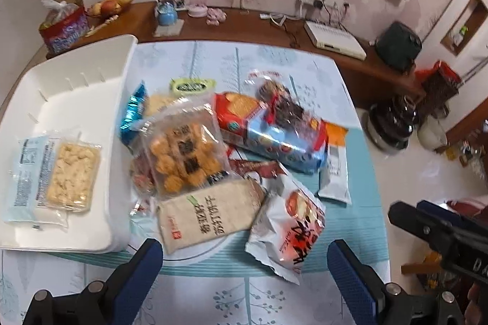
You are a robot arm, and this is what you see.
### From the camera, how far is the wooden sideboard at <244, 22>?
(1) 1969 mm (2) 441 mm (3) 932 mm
(3)

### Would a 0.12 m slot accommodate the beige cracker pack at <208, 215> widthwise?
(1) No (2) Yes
(2)

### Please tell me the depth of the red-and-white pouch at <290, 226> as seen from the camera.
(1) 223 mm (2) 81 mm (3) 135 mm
(1)

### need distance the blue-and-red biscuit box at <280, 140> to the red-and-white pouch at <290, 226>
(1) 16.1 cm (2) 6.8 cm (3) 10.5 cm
(3)

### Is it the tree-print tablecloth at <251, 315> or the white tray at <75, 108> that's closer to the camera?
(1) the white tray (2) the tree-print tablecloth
(2)

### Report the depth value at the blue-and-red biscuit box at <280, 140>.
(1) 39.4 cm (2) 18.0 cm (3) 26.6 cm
(3)

